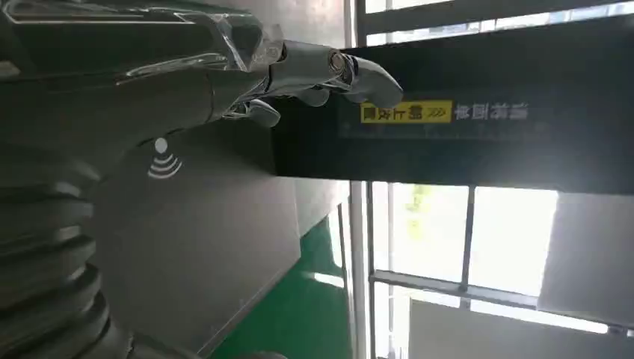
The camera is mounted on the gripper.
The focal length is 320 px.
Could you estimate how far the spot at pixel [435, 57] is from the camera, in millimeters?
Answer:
It's about 303 millimeters away.
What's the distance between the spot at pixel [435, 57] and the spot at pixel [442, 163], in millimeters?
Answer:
104 millimeters or so.
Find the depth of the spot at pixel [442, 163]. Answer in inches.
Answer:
That's 13 inches.
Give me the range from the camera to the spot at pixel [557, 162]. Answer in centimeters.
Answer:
Depth: 28 centimeters.
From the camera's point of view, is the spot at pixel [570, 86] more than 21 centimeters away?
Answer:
Yes
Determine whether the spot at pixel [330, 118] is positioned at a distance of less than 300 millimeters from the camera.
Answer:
No
